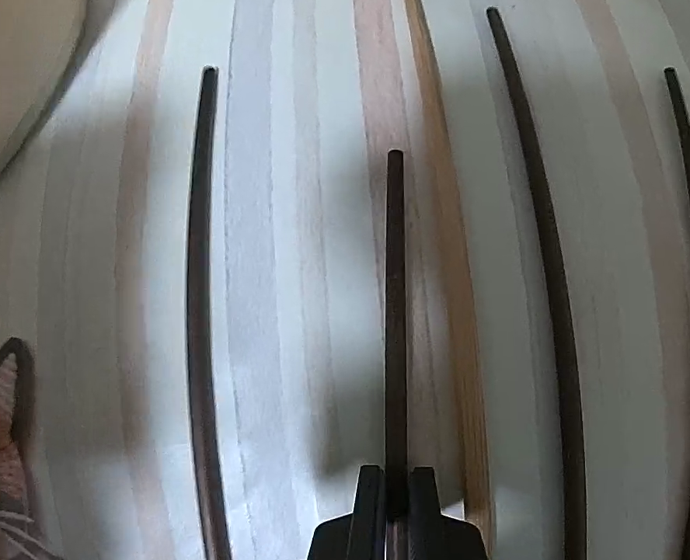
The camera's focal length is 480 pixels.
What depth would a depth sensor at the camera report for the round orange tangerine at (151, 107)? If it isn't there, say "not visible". not visible
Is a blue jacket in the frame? No
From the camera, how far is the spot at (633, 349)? 0.116 metres
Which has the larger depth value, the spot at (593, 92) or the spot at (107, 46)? The spot at (107, 46)
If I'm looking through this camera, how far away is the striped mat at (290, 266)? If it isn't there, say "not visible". 0.134 metres
